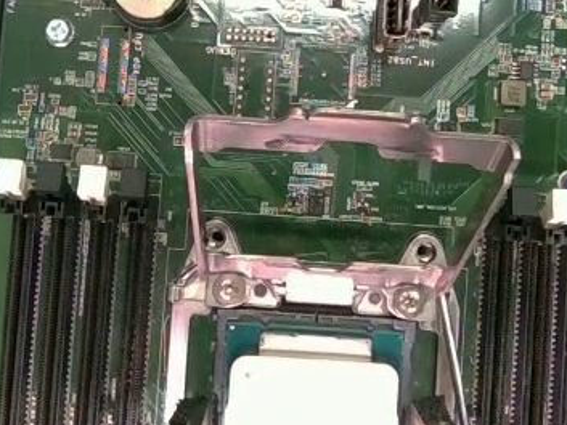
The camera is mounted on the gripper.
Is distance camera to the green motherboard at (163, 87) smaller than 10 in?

yes

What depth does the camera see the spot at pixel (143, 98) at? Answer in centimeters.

17.1 cm

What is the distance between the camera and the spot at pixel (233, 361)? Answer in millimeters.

168 mm

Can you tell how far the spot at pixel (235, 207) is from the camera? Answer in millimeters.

172 mm

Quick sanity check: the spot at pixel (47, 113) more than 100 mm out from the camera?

yes

